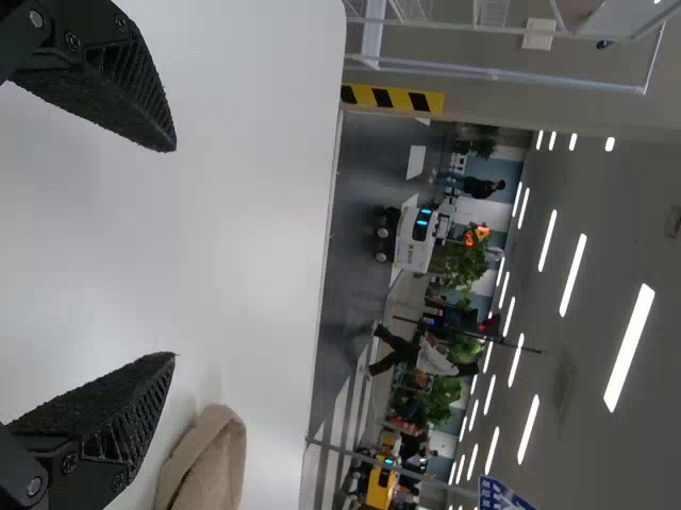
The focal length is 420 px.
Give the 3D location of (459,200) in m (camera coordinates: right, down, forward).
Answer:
(2.855, -1.216, 9.998)

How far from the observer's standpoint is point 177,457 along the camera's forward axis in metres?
0.35

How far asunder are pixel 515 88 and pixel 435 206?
28.581ft

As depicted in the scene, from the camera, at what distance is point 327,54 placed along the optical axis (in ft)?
1.71

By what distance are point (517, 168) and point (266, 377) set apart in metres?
11.33

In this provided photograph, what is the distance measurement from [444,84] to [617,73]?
725mm

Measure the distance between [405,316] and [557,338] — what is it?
9.323ft

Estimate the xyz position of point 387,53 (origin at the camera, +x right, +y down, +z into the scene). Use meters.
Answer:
(0.238, -0.982, 2.064)

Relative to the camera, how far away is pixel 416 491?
716.8cm

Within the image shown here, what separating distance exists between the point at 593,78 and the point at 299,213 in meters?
1.85

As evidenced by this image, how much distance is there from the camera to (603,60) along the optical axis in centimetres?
177.1

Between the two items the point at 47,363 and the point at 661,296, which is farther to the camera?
the point at 661,296

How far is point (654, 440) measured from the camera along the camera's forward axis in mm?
3119

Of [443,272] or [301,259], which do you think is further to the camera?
[443,272]

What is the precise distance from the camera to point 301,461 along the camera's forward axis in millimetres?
775

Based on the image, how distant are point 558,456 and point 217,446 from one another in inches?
225.11

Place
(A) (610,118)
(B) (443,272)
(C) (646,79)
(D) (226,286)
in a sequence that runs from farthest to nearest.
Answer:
1. (B) (443,272)
2. (A) (610,118)
3. (C) (646,79)
4. (D) (226,286)

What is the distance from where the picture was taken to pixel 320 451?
4.42m

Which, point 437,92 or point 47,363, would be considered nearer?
point 47,363

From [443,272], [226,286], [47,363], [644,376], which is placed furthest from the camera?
[443,272]

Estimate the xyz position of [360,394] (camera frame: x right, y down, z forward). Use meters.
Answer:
(0.298, 2.105, 6.096)

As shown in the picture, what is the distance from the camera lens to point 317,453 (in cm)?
429.0

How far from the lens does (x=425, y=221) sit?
192.82 inches
